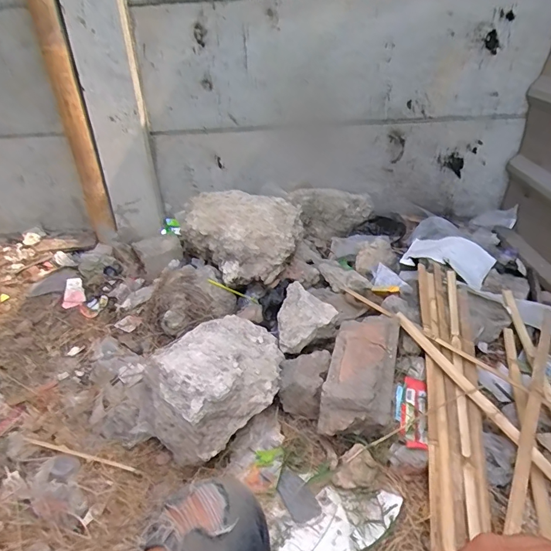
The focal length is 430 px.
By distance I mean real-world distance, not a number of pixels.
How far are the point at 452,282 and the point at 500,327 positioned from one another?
18.2 centimetres

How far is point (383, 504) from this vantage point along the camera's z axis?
86.2 centimetres

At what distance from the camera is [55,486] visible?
90.0 cm

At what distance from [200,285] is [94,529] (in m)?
0.641

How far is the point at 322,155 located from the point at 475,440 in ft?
3.520

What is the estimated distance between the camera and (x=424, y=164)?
1.583 meters

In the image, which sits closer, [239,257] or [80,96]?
[239,257]

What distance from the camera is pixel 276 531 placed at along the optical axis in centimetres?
83.7

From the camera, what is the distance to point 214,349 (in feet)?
3.219

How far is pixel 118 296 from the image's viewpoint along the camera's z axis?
1432 millimetres

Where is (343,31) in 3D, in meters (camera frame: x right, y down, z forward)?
(0.213, -0.762, 1.356)

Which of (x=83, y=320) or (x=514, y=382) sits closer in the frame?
(x=514, y=382)

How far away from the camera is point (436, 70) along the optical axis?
55.47 inches

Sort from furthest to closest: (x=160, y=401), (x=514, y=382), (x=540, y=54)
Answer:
(x=540, y=54) → (x=514, y=382) → (x=160, y=401)

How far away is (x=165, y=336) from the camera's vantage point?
1.220 metres

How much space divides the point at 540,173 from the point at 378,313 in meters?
0.758

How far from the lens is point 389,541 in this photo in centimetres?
81.6

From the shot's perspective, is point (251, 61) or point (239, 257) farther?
point (251, 61)

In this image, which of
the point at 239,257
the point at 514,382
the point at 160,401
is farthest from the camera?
the point at 239,257

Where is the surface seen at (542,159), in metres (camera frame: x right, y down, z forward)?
(0.869, -0.377, 1.413)

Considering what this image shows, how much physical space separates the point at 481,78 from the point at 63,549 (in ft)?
5.557

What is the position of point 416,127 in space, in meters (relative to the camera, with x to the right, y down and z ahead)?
(0.489, -0.514, 1.508)

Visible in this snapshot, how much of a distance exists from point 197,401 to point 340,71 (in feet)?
3.772
